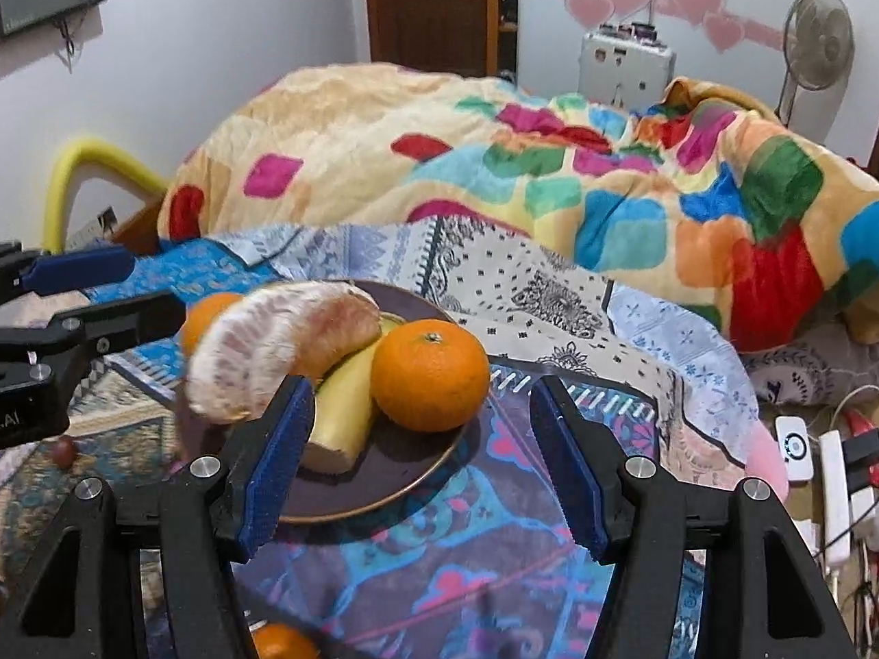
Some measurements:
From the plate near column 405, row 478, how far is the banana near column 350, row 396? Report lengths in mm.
That's roughly 53 millimetres.
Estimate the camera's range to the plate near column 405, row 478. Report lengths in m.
It's about 0.198 metres away.
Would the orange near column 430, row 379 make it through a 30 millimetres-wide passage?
No
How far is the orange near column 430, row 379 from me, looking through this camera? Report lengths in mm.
Somewhere near 200 millimetres.
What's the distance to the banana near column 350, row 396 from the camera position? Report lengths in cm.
Approximately 22.0 centimetres.
